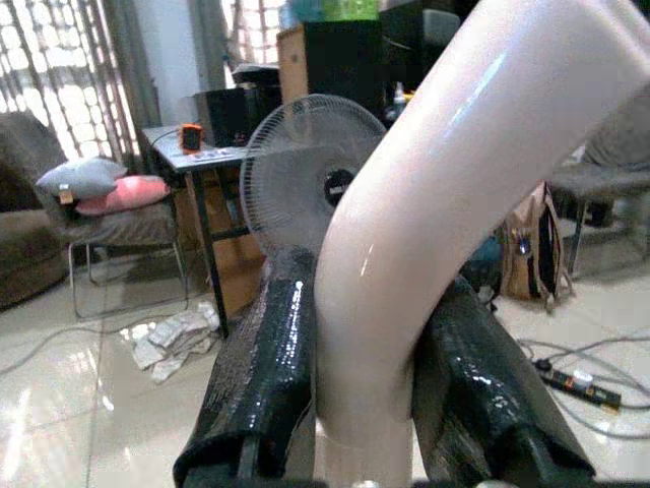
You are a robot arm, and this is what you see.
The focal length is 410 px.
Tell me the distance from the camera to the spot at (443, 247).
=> Approx. 0.062m.
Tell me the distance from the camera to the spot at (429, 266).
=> Approx. 0.062m.
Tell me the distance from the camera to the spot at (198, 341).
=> Approx. 1.347m.
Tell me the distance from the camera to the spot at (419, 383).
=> Approx. 0.072m.
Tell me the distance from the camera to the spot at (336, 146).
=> Approx. 0.924m.
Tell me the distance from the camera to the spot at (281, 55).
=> Approx. 1.203m.
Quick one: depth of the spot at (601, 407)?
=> Approx. 1.017m.
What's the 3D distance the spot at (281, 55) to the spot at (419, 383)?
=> Approx. 1.271m.
